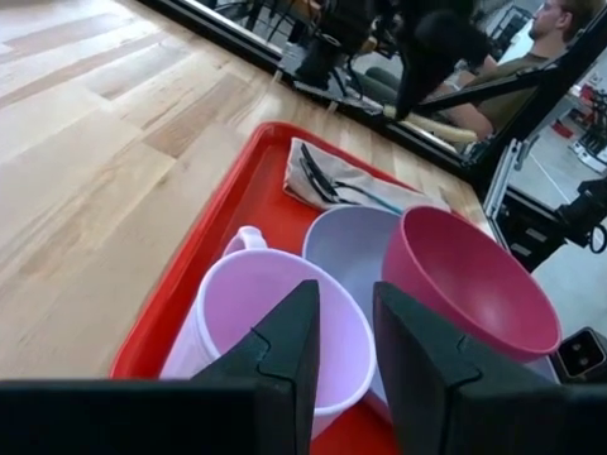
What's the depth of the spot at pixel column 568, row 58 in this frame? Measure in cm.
63.8 cm
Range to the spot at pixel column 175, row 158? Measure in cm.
40.1 cm
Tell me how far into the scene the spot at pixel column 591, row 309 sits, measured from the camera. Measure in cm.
302.8 cm
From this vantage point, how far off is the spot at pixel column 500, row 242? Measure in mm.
650 mm
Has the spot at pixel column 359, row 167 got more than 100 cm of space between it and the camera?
no
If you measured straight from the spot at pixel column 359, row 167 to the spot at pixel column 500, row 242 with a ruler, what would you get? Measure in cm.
28.2 cm
